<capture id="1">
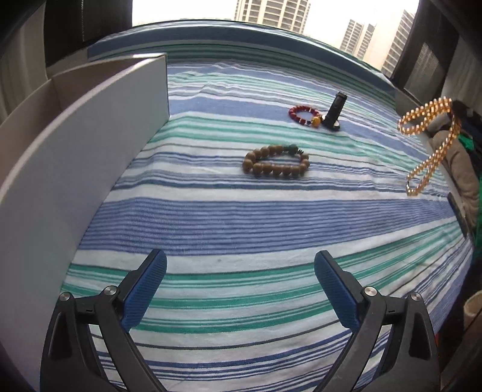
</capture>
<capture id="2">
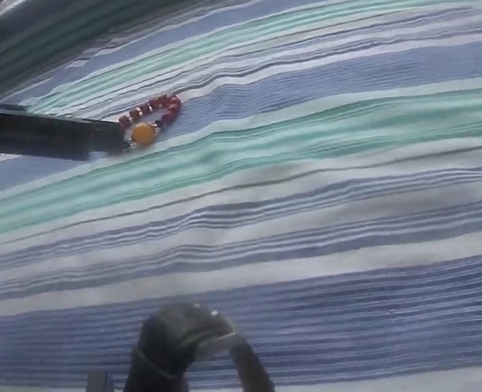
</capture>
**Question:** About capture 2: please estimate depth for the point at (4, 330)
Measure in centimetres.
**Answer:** 25.4

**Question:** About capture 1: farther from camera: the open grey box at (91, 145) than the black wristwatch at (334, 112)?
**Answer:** no

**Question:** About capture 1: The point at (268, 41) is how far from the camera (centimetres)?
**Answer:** 41.2

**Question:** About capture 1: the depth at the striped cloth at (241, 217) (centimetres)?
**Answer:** 17.1

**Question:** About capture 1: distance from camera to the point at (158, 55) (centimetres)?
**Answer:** 15.3

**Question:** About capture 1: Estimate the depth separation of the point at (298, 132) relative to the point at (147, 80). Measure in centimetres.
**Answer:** 11.0

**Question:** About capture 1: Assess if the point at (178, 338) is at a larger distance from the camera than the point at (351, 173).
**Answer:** no

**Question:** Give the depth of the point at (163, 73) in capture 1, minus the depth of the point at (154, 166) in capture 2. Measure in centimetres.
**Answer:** -14.9

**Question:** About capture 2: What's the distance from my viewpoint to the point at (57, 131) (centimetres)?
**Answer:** 21.8

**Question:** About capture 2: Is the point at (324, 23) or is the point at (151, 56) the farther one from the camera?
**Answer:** point at (151, 56)

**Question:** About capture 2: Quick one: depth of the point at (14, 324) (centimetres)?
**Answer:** 25.4

